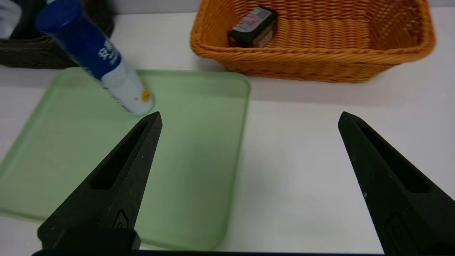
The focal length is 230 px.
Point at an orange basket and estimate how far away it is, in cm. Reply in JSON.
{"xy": [342, 40], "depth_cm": 37.8}
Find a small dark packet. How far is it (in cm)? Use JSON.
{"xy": [253, 32], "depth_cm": 34.6}
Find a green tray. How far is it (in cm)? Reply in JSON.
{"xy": [79, 123], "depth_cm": 39.3}
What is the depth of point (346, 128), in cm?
10.8
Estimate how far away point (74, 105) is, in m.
0.414
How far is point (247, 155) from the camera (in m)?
0.324
